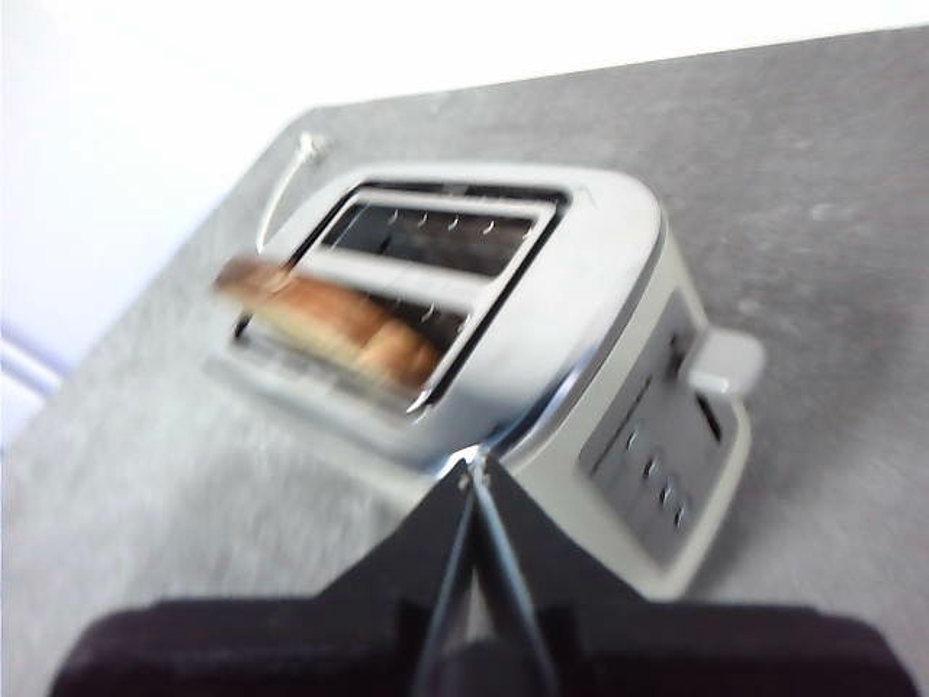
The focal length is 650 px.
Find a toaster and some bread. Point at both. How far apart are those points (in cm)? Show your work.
Toaster: pixel (585, 369), depth ≈ 22.3 cm
Bread: pixel (324, 318), depth ≈ 27.1 cm
Gap across the image ≈ 10.2 cm
Depth gap = 27.1 - 22.3 = 4.8 cm
Straight-line distance = sqrt(gap across the image^2 + depth gap^2) = sqrt(10.2^2 + 4.8^2) = 11.3 cm
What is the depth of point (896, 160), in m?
0.426
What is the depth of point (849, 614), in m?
0.293
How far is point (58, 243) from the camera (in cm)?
112.7
